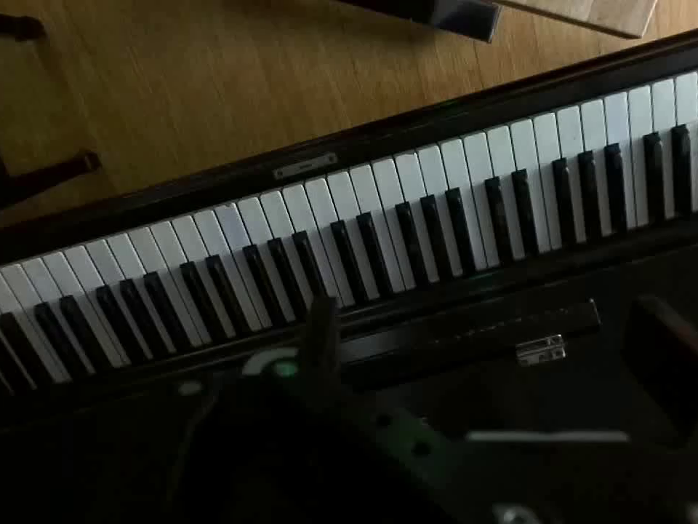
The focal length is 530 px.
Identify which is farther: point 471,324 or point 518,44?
point 518,44

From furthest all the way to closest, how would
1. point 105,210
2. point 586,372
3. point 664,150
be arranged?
point 105,210
point 664,150
point 586,372

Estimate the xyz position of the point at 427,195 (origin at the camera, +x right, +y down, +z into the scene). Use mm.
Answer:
(81, -68, 539)

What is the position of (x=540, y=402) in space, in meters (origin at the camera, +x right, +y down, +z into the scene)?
(0.174, 0.127, 0.476)

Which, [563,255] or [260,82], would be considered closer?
[563,255]

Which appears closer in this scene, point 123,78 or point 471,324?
point 471,324

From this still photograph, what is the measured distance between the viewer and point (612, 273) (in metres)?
0.543

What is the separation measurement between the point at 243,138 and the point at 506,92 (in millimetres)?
845

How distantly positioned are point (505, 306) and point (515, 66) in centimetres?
85.0

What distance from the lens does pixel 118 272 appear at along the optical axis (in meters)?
0.572

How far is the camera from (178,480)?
86mm

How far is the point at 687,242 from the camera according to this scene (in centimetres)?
53.9

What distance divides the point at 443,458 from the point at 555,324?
47.5 centimetres

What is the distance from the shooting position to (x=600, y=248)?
21.52 inches

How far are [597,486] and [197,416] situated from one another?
0.071 metres

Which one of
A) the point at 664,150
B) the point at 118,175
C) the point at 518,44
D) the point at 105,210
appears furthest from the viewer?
the point at 118,175

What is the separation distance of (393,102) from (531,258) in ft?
2.535

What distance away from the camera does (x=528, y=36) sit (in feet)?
3.878

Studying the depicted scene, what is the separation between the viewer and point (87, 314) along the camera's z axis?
589 mm

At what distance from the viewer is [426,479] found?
78mm

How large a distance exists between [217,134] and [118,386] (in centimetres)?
79.8

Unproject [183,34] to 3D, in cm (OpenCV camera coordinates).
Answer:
(-36.1, -49.8, 119.3)

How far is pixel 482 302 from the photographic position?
1.822ft
